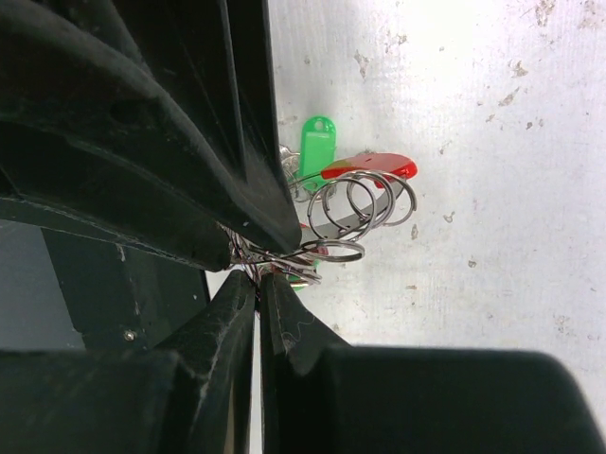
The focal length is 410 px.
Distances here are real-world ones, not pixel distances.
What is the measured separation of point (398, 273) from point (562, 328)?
118 millimetres

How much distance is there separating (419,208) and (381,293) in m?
0.070

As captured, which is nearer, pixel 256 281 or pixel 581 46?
pixel 256 281

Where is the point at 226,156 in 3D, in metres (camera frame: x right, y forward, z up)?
(-0.019, 0.100, 0.017)

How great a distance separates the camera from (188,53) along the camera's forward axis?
93mm

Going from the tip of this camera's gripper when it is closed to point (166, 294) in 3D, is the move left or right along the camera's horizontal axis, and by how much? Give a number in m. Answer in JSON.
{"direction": "left", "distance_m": 0.096}

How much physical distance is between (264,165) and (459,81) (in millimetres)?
181

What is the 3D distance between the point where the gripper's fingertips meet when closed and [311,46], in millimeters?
166

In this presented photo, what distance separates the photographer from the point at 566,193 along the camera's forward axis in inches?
10.53

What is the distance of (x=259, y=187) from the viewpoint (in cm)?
11.2

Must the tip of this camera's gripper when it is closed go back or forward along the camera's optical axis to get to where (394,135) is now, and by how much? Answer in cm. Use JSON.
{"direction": "forward", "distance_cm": 11.8}

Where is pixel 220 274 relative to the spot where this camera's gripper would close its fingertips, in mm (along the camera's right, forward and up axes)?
(-48, 170, -19)

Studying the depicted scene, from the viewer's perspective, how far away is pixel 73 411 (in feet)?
0.096

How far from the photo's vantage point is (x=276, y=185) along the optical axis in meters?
0.124

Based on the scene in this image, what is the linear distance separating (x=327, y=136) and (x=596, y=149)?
0.518 ft

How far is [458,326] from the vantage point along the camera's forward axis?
0.310 metres

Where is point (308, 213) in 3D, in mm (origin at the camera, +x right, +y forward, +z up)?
(3, 282, 9)

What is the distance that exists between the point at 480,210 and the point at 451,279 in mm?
53

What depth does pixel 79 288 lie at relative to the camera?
0.340m

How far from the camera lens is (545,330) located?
30.3cm

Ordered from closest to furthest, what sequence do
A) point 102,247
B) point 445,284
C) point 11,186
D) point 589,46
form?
point 11,186
point 589,46
point 445,284
point 102,247

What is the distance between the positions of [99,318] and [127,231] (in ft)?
0.962

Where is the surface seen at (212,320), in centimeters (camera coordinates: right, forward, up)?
(-2.1, 9.1, -2.1)

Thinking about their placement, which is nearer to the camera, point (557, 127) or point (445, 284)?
point (557, 127)

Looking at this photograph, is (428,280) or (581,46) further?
(428,280)

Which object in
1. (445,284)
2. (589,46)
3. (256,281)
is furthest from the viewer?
(445,284)

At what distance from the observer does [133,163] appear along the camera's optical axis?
0.074 meters
